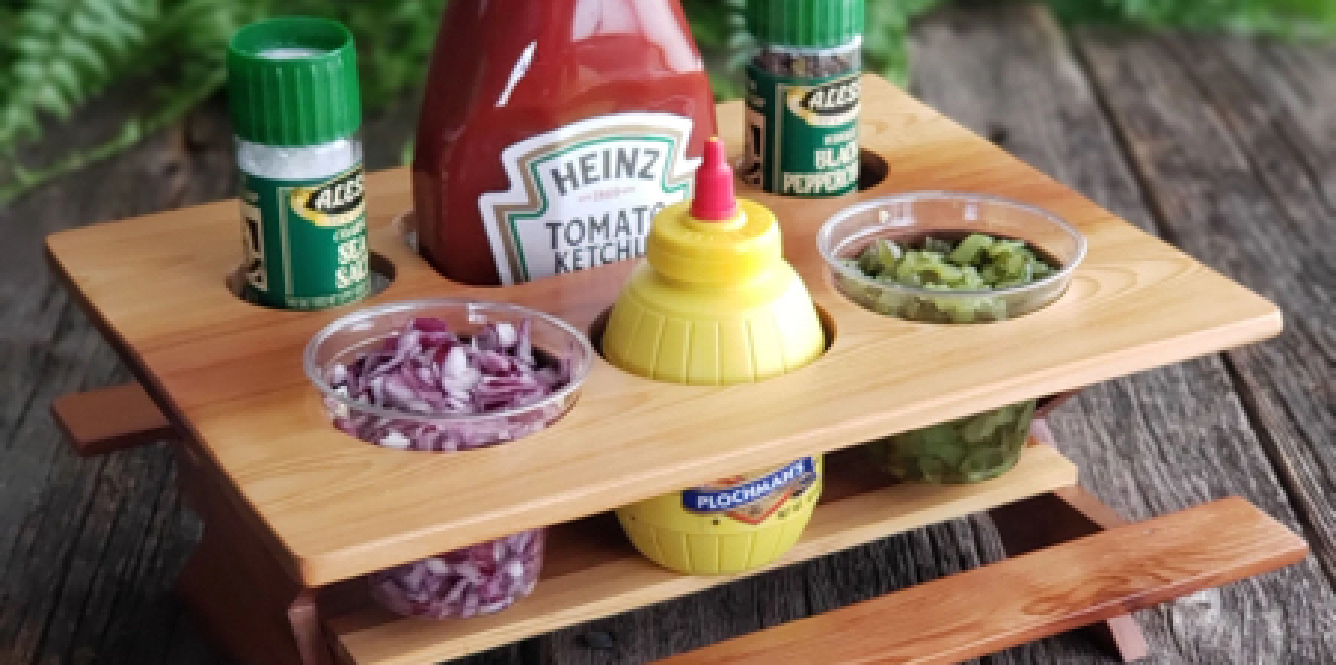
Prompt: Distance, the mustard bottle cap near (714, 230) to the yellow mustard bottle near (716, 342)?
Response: Around 36 mm.

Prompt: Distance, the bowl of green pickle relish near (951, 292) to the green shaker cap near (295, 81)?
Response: Around 228 mm.

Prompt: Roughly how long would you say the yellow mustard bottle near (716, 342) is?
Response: Around 139 mm.

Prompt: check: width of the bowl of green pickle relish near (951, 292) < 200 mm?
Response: Yes.

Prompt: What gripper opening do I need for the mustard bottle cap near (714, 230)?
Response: Around 36 mm.

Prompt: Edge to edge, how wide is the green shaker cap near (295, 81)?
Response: Around 43 mm.

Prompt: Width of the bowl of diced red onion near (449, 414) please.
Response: Around 102 mm.

